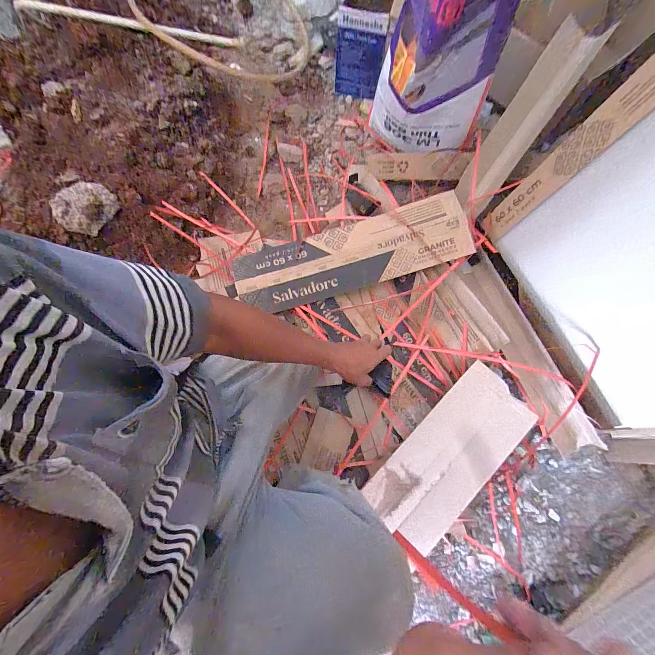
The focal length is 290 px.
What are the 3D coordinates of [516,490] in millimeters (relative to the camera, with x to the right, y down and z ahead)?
(437, 378, 679)

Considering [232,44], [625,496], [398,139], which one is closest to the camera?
[625,496]

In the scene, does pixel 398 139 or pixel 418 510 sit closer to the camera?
pixel 418 510

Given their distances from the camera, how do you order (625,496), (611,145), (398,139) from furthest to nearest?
(398,139)
(625,496)
(611,145)

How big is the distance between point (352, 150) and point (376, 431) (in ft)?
2.856

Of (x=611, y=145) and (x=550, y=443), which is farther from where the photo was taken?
(x=550, y=443)

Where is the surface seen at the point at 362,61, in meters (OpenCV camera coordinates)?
(0.111, -0.847, 0.935)

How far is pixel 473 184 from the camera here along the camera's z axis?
0.878 m

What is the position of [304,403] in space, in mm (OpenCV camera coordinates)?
(-58, 188, 728)

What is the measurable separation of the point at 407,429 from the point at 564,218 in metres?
0.589

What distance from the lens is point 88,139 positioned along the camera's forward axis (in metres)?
0.840

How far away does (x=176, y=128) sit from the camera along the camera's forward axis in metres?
0.846

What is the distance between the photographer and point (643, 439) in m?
0.645

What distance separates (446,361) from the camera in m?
0.712

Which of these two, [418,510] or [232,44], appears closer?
[418,510]

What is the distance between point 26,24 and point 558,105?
177.1cm

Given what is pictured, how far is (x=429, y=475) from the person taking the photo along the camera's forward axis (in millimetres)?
639

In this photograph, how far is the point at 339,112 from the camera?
104.2 centimetres

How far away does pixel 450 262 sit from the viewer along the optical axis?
74.0cm

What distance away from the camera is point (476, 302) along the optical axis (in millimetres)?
718

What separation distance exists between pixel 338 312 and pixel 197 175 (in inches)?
22.08

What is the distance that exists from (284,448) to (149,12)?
5.431 feet

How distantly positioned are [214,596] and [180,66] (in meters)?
1.307
